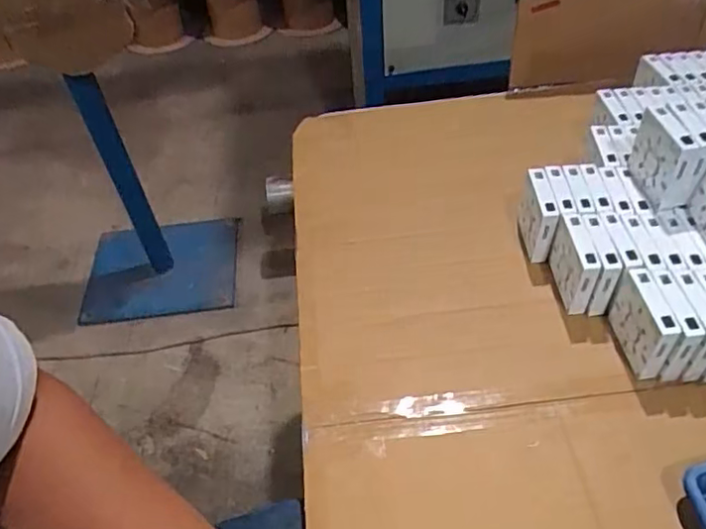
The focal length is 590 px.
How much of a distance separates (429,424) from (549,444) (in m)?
0.121

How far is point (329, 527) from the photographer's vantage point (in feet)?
1.814

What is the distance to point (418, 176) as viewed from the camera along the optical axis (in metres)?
0.837

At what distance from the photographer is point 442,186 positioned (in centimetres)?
82.9

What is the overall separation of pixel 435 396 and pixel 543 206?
26.2cm

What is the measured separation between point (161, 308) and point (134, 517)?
1.480 meters

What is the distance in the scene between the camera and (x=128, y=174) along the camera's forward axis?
1.490 m

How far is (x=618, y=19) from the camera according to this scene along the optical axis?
3.053 feet

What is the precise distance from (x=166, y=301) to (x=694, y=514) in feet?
4.910

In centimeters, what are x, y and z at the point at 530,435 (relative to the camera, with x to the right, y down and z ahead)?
(18.1, 17.4, 59.5)

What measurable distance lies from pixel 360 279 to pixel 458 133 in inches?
11.90

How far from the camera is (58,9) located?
3.786 ft

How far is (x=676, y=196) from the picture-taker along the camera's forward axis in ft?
2.201

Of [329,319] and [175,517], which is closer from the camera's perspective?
[175,517]

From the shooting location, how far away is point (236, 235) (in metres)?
1.921

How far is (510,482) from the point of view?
56.6cm

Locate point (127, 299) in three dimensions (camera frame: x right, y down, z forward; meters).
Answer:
(-0.682, 0.106, 1.772)

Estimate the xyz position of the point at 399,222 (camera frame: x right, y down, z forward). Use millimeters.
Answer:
(64, -58, 813)

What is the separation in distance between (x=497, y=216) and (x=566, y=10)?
0.383 meters

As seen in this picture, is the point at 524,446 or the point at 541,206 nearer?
the point at 524,446

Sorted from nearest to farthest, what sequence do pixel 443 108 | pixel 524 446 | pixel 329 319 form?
pixel 524 446, pixel 329 319, pixel 443 108

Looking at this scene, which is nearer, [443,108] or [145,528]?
[145,528]

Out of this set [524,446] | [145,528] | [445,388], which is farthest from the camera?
[445,388]
